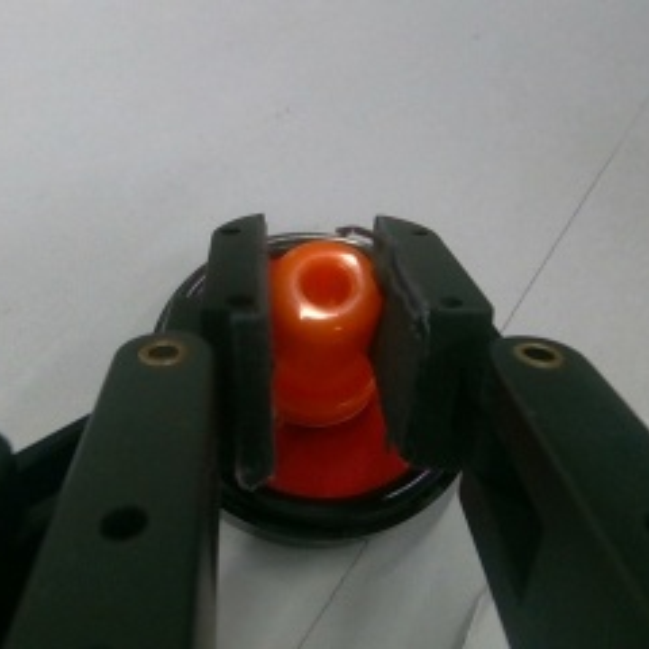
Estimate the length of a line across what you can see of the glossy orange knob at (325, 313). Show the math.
Physical size: about 3.2 cm
Edge pixels: (325, 242), (325, 425)
Apparent size = 425 - 242 = 183 px
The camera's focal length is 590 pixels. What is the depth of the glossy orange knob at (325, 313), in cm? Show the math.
Distance from the camera = focal length * physical size / apparent size = 590 * 3.2 / 183 = 10.3 cm
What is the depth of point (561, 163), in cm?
17.4
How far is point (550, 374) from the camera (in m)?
0.070
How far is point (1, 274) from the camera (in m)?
0.138
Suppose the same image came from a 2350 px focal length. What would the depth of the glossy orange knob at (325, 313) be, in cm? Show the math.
Distance from the camera = focal length * physical size / apparent size = 2350 * 3.2 / 183 = 41.1 cm
